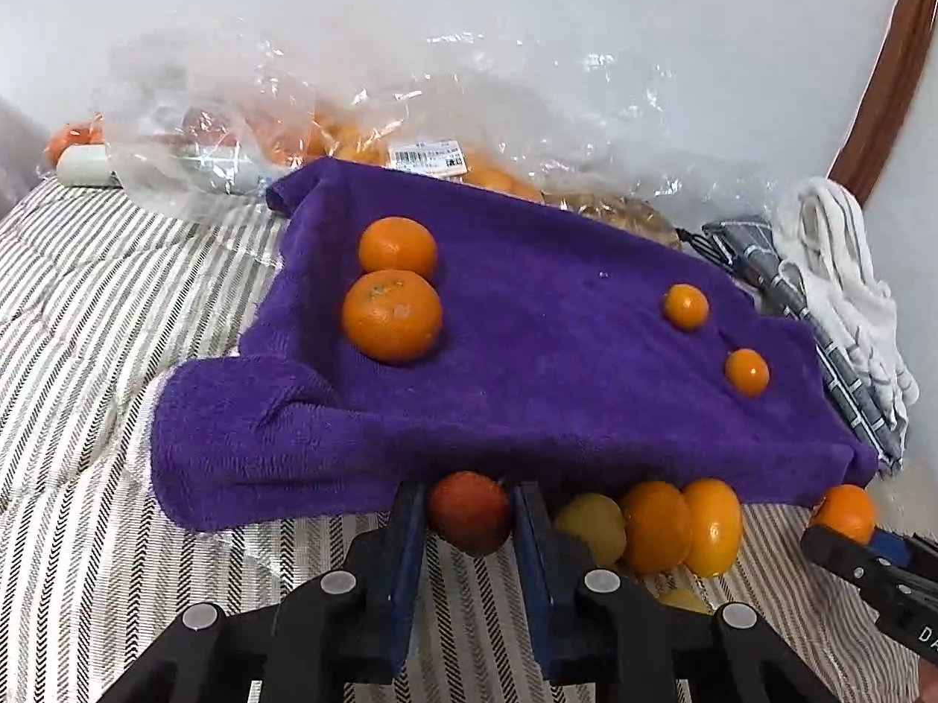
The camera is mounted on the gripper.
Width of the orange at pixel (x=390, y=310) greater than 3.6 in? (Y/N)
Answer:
N
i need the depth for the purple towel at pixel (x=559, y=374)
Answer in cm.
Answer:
22.3 cm
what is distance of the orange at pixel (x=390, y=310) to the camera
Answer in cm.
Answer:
17.4 cm
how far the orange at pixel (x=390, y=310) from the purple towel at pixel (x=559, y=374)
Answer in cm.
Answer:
9.3 cm
